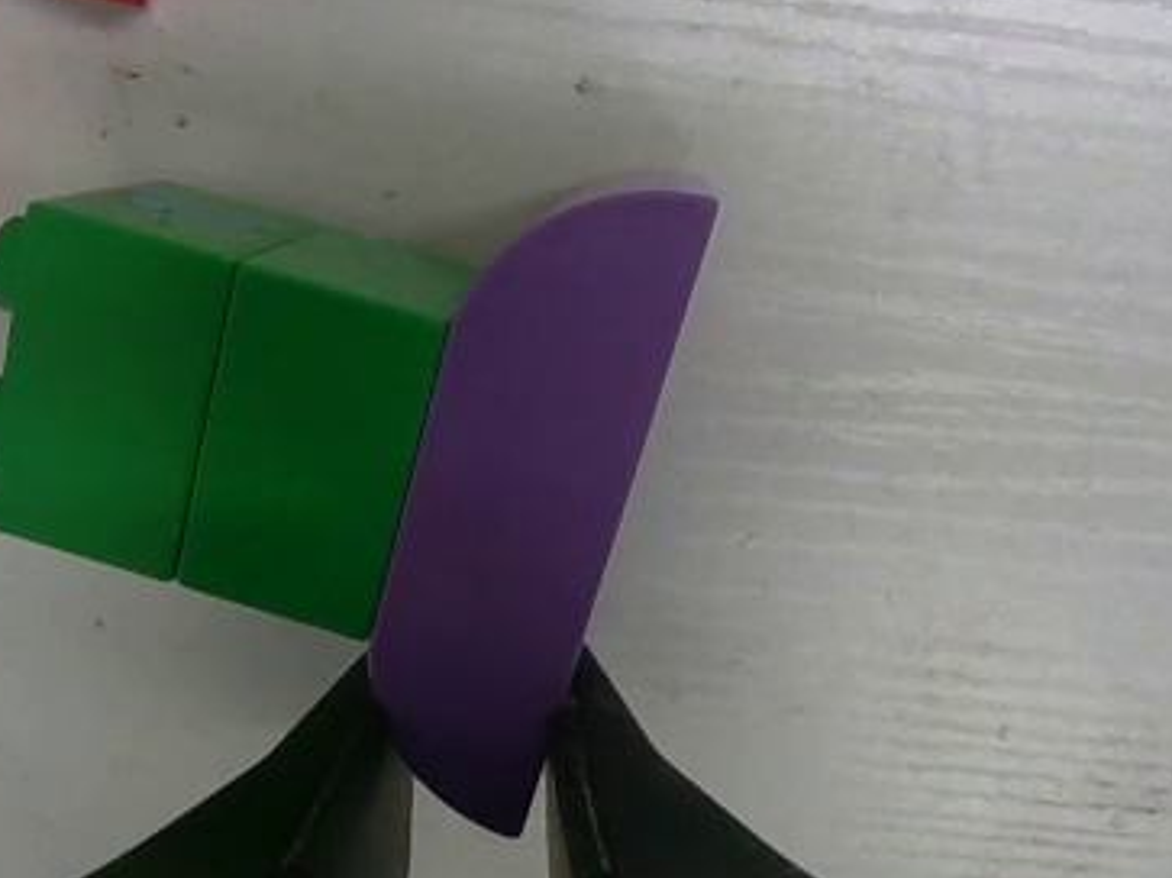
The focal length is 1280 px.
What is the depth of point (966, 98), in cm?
13.5
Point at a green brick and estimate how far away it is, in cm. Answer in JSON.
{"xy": [337, 327], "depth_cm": 11.7}
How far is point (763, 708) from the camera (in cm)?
15.7
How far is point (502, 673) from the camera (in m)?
0.120
